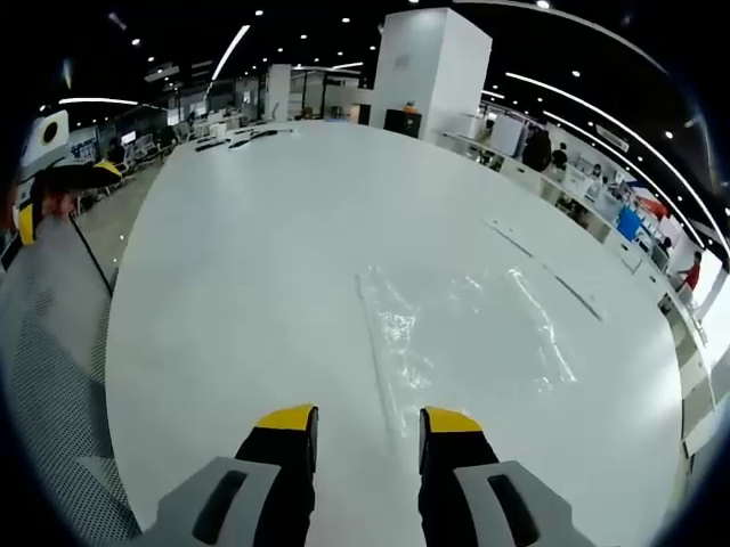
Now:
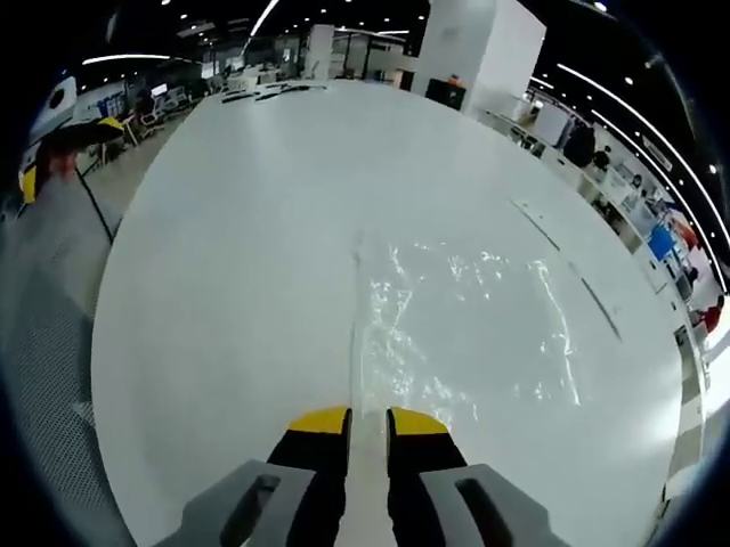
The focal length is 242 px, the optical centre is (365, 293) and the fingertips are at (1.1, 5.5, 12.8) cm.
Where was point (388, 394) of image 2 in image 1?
[416, 407]
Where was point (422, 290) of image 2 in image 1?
[423, 313]
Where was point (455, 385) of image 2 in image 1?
[469, 390]
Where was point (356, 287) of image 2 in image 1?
[365, 321]
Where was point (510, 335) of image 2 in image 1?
[503, 338]
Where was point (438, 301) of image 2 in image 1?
[438, 320]
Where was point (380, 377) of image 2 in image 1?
[406, 394]
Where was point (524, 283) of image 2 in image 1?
[506, 292]
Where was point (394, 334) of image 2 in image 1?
[408, 355]
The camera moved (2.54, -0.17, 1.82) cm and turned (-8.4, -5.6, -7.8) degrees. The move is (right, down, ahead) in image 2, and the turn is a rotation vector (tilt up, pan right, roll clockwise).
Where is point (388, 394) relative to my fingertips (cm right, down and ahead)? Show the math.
Match in image 1: (416, 407)
Lens distortion: small
Without the rotation = (416, 407) rotated by (8.4, 5.6, 7.8) degrees = (424, 375)
Shift in x = 424 - 388 = 36 px
Pixels from centre = 424 - 365 = 59 px
Depth = (focal length × move right - pixels from centre × move ahead) / shift = (242 × 2.54 - 59 × 1.82) / 36 = (614.68 - 107.38) / 36 = 507.3 / 36 = 14.1 cm
Right of the camera ≈ 1.4 cm
Down from the camera ≈ 6.3 cm
Offset = (right, down, depth) - fingertips = (1.4, 6.3, 14.1) - (1.1, 5.5, 12.8) = (0.3, 0.8, 1.3) cm
Would the fingertips close on that exact spot? maybe
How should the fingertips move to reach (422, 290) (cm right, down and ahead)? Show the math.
Match in image 1: (423, 313)
Lens distortion: small
Without the rotation = (423, 313) rotated by (8.4, 5.6, 7.8) degrees = (447, 287)
Shift in x = 447 - 422 = 25 px
Pixels from centre = 447 - 365 = 82 px
Depth = (focal length × move right - pixels from centre × move ahead) / shift = (242 × 2.54 - 82 × 1.82) / 25 = (614.68 - 149.24) / 25 = 465.44 / 25 = 18.6 cm
Right of the camera = (x - centre x) × depth / focal length = (422 - 365) × 18.6 / 242 = 4.4 cm
Down from the camera = (y - centre y) × depth / focal length = (290 - 293) × 18.6 / 242 = -0.2 cm
Offset = (right, down, depth) - fingertips = (4.4, -0.2, 18.6) - (1.1, 5.5, 12.8) = (3.3, -5.7, 5.8) cm
Would the fingertips close on that exact spot? no
